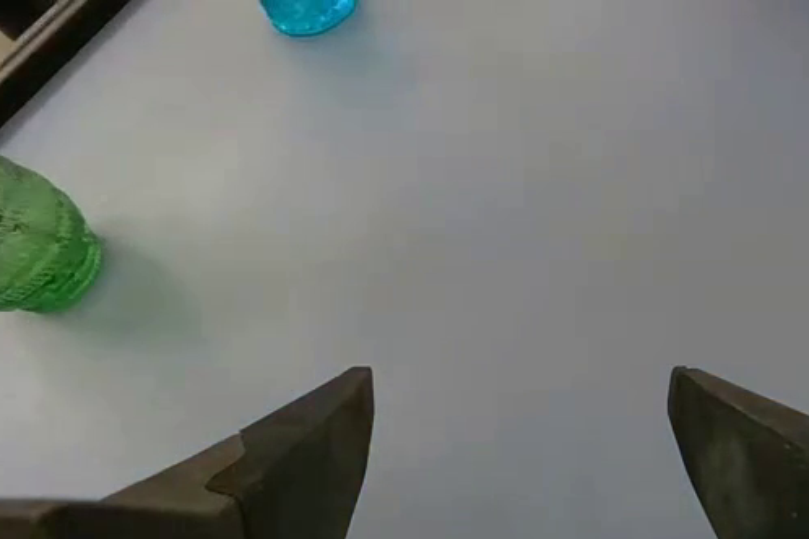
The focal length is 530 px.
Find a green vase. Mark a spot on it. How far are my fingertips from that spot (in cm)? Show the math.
Where the fingertips would meet: pixel (524, 389), depth ~ 11.0 cm
Green vase: pixel (25, 244), depth ~ 24.2 cm
Ahead = object depth - fingertip depth = 24.2 - 11.0 = 13.2 cm
Right of the fingertips ~ -21.9 cm
Down from the fingertips ~ -4.4 cm
Distance = sqrt(ahead**2 + right**2 + down**2) = sqrt(13.2**2 + (-21.9)**2 + (-4.4)**2) = 25.9 cm
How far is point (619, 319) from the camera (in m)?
0.230
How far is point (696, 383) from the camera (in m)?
0.095
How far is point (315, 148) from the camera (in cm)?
29.6
